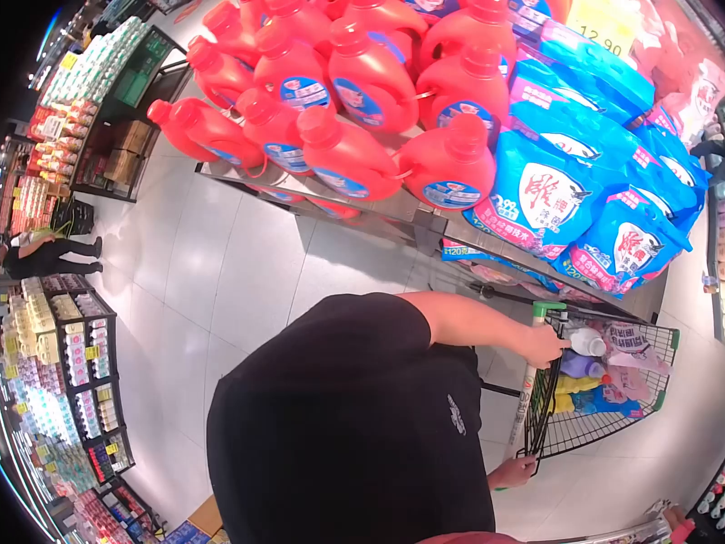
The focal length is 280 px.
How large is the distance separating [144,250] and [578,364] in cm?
282.0

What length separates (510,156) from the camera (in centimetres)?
43.0

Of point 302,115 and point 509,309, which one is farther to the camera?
point 509,309

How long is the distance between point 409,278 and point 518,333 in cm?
102.8

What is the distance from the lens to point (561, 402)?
77.4 cm

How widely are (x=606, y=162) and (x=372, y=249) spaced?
1213mm

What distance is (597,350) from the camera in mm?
612

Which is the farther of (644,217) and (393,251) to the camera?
(393,251)

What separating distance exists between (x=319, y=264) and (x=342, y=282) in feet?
0.57

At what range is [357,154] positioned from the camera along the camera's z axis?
454 millimetres

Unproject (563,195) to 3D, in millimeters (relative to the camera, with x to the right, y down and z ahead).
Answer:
(391, -160, 429)

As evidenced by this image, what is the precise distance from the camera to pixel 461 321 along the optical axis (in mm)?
373

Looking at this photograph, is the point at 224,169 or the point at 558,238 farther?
the point at 224,169

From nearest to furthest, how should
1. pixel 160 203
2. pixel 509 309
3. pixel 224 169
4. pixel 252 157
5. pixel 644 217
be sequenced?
pixel 644 217
pixel 252 157
pixel 224 169
pixel 509 309
pixel 160 203

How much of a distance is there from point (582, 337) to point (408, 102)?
0.85 metres

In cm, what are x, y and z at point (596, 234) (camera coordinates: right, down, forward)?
(49.2, -9.1, 43.2)

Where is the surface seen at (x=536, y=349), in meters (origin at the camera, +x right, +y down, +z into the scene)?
(0.339, 0.148, 0.451)

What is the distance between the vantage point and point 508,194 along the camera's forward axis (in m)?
0.48

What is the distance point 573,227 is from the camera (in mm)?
452

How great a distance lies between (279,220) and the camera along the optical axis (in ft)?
5.23

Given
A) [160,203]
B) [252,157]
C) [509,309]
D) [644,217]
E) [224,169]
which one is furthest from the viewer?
[160,203]

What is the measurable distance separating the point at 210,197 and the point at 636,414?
8.514ft

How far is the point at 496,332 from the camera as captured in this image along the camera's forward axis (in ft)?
1.35
